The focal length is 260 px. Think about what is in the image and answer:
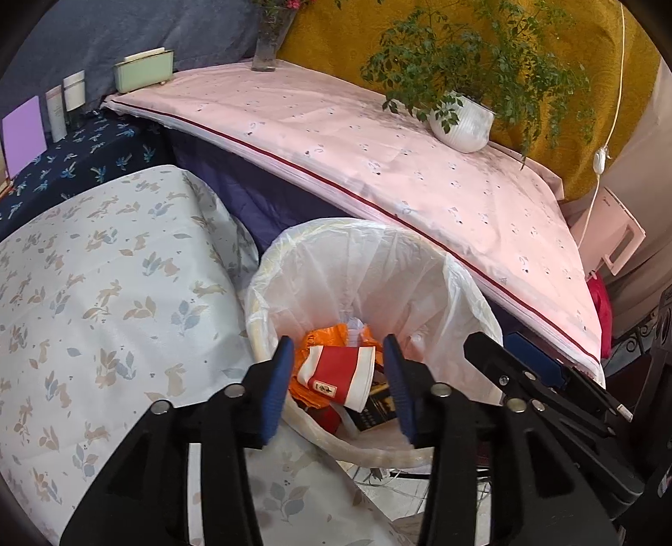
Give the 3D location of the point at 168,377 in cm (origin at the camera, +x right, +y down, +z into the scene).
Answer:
(-12.1, 7.5, 14.9)

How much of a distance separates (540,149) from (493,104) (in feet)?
0.873

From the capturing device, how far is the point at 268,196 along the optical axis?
569 mm

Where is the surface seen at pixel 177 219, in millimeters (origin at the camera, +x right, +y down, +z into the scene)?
(-174, -59, 244)

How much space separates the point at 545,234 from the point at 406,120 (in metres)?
0.440

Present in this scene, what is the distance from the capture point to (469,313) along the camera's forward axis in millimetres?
259

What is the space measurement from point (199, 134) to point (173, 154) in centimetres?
36.4

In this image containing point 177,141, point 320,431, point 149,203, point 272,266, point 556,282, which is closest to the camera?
point 320,431

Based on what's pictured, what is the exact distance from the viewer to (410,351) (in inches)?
13.65

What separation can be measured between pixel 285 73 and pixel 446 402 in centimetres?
103.1

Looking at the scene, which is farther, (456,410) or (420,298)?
(420,298)

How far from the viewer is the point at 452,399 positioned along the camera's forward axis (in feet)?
0.226

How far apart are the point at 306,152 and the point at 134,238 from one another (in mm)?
232

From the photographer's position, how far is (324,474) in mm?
135

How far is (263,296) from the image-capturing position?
0.202m

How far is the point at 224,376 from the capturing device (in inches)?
6.33

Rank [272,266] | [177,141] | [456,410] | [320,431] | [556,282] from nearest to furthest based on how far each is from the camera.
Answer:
[456,410] → [320,431] → [272,266] → [556,282] → [177,141]

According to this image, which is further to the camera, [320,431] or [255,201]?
[255,201]

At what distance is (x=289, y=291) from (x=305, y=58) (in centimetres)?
103.1

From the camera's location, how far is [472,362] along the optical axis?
0.418ft

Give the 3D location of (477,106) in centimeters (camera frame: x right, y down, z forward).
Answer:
(31.5, -37.3, 43.3)

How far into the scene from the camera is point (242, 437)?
62mm

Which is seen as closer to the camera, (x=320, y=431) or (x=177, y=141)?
(x=320, y=431)
